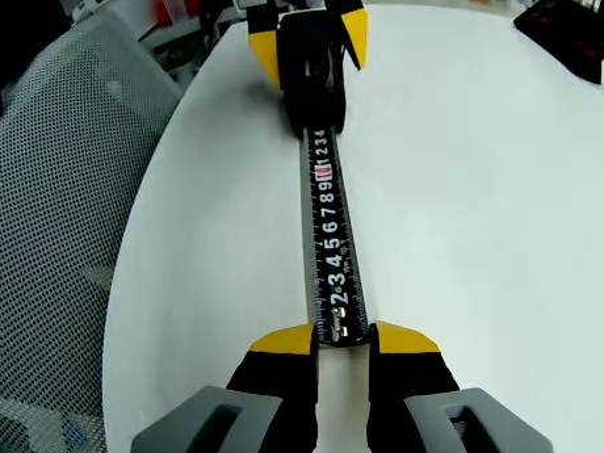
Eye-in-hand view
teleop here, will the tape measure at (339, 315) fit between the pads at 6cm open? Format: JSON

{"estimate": true}

